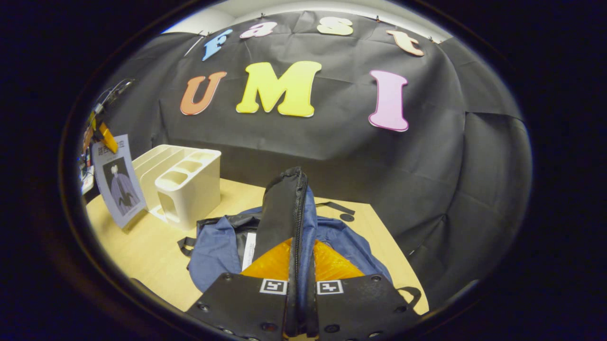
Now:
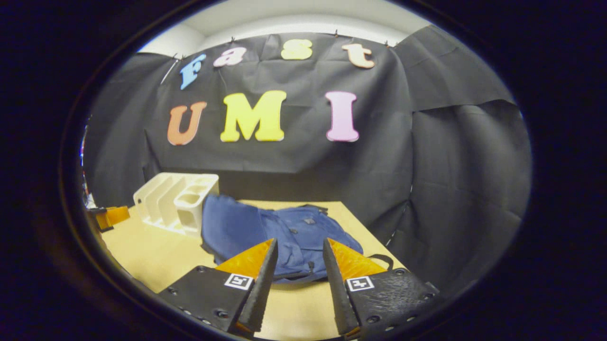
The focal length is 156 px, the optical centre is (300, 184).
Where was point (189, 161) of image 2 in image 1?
[198, 134]
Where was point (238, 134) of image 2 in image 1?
[257, 105]
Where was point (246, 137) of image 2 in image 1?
[267, 109]
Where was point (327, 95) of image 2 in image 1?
[372, 73]
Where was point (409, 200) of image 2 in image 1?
[446, 214]
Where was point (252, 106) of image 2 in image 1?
[278, 75]
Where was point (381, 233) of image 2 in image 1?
[406, 248]
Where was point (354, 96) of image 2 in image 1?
[404, 80]
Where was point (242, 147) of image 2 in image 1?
[260, 120]
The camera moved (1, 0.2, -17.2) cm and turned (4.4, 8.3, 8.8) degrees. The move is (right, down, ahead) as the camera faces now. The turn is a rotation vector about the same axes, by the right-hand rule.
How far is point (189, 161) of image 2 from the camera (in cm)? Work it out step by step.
Match in image 1: (198, 134)
Lens distortion: too large to triangulate
Estimated depth ≈ 74.2 cm
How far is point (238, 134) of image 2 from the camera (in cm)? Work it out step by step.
Match in image 1: (257, 105)
Lens distortion: too large to triangulate
Estimated depth ≈ 73.6 cm
